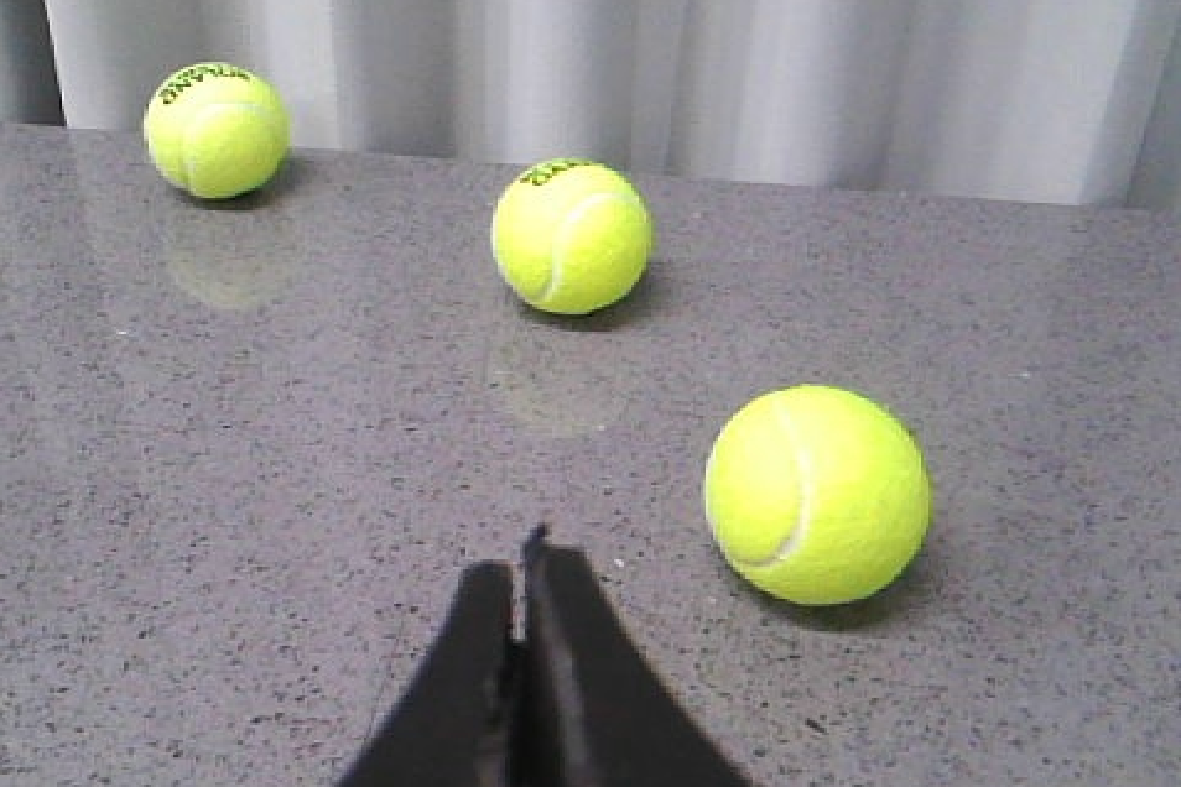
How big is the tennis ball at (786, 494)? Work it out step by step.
Real size: about 6.7 cm
Edges: (704, 494), (932, 494)
Apparent size = 932 - 704 = 228 px
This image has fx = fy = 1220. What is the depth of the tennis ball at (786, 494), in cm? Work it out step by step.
Distance from the camera = focal length * real size / apparent size = 1220 * 6.7 / 228 = 35.9 cm
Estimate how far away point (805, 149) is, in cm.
65.4
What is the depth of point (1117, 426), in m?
0.466
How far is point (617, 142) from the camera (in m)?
0.677
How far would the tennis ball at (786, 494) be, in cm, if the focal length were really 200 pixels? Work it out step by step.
Distance from the camera = focal length * real size / apparent size = 200 * 6.7 / 228 = 5.9 cm
